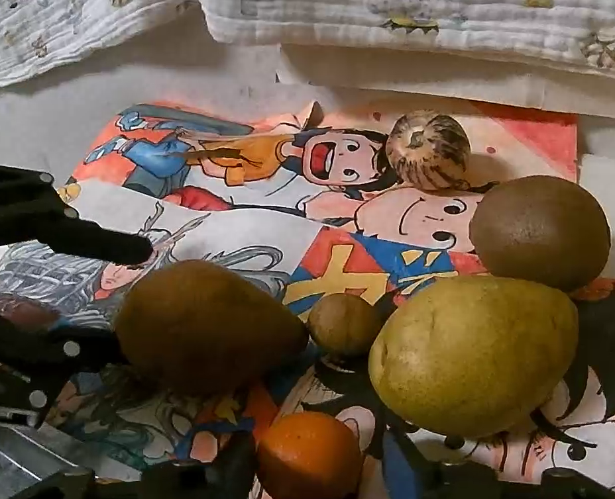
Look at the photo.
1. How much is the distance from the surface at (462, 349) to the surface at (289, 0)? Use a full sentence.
The estimated distance from the surface at (289, 0) to the surface at (462, 349) is 253 mm.
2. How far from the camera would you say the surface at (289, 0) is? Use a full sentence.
The surface at (289, 0) sits 293 mm from the camera.
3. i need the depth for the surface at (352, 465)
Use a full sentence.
The camera depth at the surface at (352, 465) is 144 mm.
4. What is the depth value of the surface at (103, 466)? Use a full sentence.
The photo places the surface at (103, 466) at a depth of 165 mm.
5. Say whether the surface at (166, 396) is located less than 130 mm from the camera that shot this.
Nope
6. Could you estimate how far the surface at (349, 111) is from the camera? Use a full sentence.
The surface at (349, 111) has a depth from the camera of 388 mm.
